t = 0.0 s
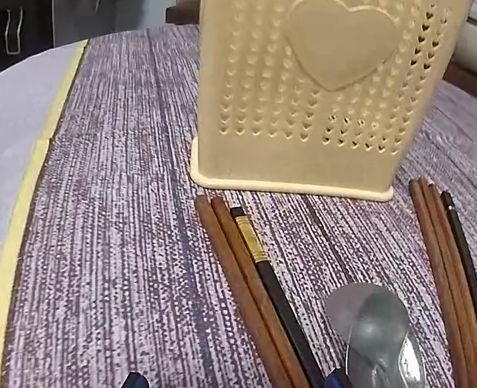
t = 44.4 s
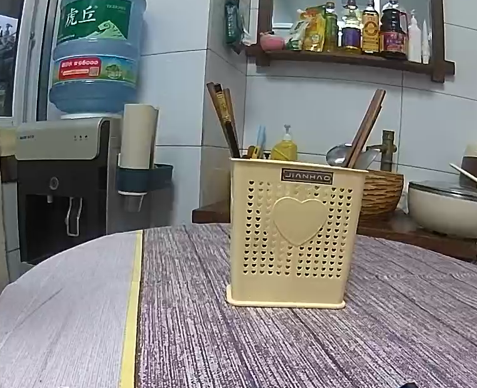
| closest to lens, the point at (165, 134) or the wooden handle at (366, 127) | wooden handle at (366, 127) |
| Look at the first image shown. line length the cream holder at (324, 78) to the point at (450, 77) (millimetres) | 650 |
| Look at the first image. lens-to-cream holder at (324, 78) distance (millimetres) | 189 |
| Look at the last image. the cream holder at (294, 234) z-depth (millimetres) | 389 |
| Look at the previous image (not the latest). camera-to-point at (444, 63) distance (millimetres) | 182 |
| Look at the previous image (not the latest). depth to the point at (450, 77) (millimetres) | 676 |
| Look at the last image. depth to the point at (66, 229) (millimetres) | 981 |
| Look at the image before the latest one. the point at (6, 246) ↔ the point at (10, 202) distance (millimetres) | 39 |
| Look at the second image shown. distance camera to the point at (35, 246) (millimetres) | 1022 |
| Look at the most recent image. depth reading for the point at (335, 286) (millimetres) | 403 |
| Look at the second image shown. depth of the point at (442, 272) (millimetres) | 582 |
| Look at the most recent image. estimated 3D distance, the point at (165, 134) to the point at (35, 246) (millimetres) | 516 |
